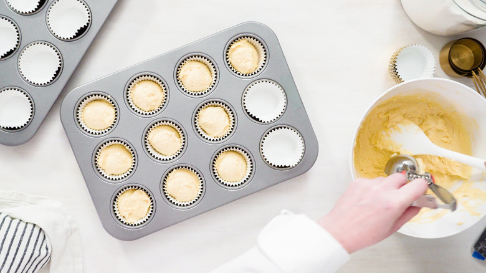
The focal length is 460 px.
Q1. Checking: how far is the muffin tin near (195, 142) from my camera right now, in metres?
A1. 0.728 m

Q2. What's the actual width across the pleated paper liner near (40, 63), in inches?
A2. 2.8 in

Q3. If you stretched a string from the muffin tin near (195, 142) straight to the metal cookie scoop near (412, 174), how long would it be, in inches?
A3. 13.0 in

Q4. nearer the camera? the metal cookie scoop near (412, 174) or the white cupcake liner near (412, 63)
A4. the metal cookie scoop

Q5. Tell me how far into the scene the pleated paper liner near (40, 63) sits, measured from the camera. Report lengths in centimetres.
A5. 74.7 cm

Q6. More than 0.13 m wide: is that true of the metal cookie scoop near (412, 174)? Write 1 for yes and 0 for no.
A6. 0

